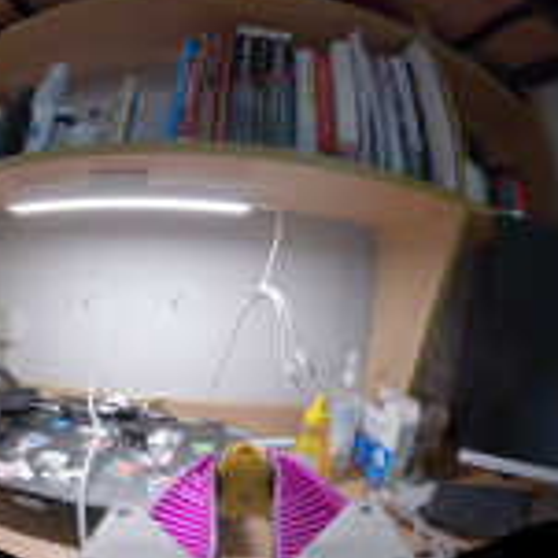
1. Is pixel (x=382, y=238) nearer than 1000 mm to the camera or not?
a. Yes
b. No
a
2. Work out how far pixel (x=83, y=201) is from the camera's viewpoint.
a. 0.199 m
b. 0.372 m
b
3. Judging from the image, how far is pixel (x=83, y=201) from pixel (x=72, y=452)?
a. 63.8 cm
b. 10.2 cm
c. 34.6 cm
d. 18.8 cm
c
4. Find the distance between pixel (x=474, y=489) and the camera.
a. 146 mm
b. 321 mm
b
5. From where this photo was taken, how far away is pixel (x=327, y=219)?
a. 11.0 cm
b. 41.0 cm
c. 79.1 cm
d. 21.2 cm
c
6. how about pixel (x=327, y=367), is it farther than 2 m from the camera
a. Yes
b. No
b
